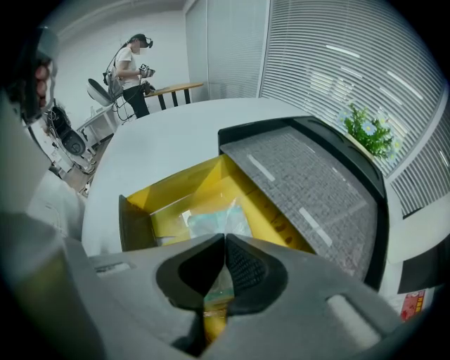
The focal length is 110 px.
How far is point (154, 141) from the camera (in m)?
0.234
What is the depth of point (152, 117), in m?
0.355
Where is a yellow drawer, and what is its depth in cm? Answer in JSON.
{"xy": [176, 185], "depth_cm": 11.8}
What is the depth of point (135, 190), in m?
0.148
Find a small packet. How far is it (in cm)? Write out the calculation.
Position in the image: (211, 219)
Endpoints: (191, 237), (245, 216)
Size in pixels = sqrt((245 - 191)**2 + (237 - 216)**2) = 58 px
Real size ~ 6.6 cm
Depth = focal length * real size / size in pixels = 110 * 6.6 / 58 = 12.5 cm
